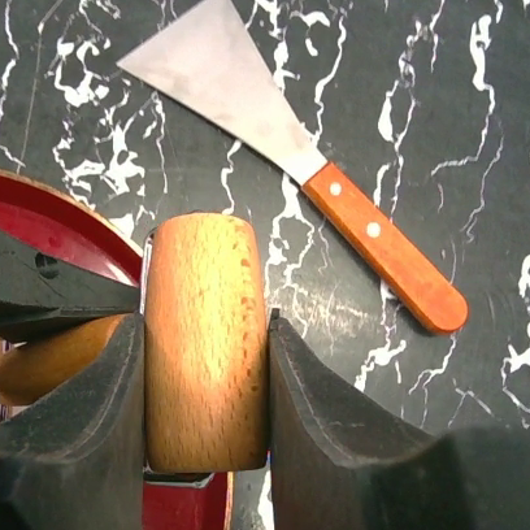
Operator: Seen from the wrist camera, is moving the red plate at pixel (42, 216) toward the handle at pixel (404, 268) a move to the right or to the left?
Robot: right
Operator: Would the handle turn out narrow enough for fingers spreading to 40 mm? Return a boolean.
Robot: true
